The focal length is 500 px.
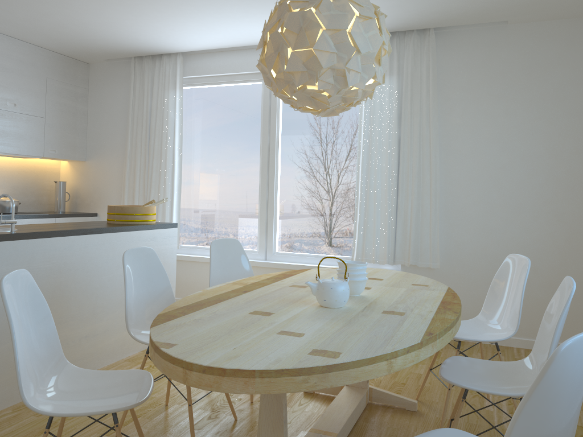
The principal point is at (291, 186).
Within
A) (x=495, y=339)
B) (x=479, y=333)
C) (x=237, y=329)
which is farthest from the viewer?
(x=479, y=333)

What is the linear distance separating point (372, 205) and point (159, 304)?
7.76 ft

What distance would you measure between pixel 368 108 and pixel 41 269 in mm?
3022

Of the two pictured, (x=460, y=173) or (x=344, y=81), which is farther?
(x=460, y=173)

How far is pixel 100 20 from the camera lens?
4428mm

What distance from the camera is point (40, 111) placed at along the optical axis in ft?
17.4

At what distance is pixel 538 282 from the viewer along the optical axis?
4122 mm

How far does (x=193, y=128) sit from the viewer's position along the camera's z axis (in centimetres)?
549

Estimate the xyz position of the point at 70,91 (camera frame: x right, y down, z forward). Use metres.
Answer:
(-2.49, -1.07, 5.68)

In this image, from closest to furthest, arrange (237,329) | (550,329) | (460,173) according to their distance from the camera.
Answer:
(237,329), (550,329), (460,173)

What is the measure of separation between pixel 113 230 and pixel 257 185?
194cm

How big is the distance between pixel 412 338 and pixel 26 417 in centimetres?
214

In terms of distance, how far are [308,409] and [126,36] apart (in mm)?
3795

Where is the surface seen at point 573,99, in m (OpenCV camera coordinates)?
(2.28, -0.70, 4.07)

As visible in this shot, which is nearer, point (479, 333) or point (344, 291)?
point (344, 291)

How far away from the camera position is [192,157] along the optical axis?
5.49 meters

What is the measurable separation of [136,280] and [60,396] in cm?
86

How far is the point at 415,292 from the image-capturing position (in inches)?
99.5

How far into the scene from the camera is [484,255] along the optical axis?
4.28 m

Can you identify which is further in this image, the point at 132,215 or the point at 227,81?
the point at 227,81

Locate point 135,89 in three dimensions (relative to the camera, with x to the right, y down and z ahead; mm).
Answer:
(-1734, -1088, 5611)

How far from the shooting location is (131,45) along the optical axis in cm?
515

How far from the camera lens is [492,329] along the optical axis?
2.86 m
